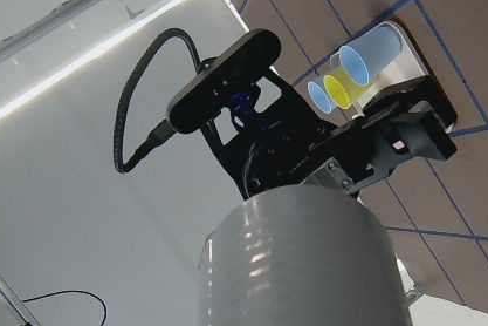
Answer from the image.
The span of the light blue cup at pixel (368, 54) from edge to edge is 66 mm.
